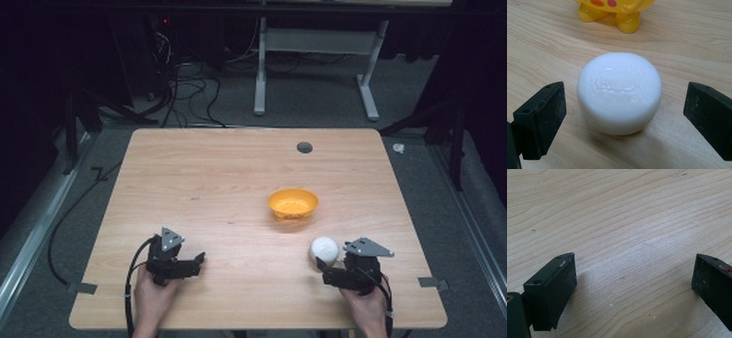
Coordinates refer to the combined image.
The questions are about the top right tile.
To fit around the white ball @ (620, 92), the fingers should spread 5.9 cm.
